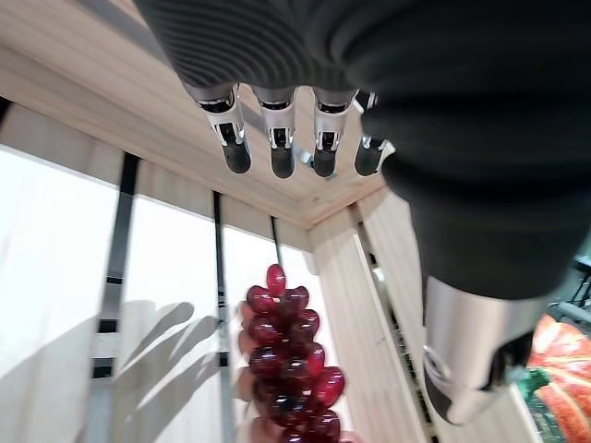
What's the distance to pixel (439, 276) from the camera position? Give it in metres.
Looks like 0.061 metres.
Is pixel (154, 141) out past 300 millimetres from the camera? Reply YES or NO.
NO
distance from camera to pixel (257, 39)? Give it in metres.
I'd estimate 0.061 metres.
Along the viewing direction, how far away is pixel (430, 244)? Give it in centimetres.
Maybe 5.9 centimetres.
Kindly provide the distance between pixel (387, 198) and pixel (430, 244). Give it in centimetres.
25.7 centimetres
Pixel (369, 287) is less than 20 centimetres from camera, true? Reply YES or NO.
NO
